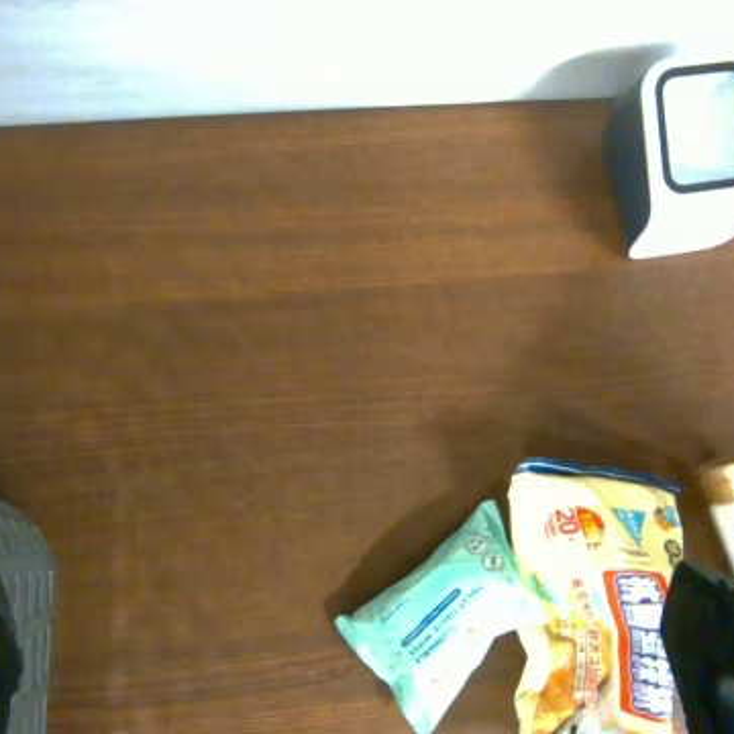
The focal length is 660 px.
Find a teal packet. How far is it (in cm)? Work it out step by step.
Location: (418, 633)
Endpoints: (382, 676), (516, 570)
Span in the image = sqrt((516 - 382)^2 + (676 - 570)^2) = 171 px
True span ≈ 10.8 cm
Distance = focal length * true span / span in the image = 660 * 10.8 / 171 = 41.7 cm
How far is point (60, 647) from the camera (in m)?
0.420
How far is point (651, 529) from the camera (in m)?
0.426
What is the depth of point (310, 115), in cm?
52.1
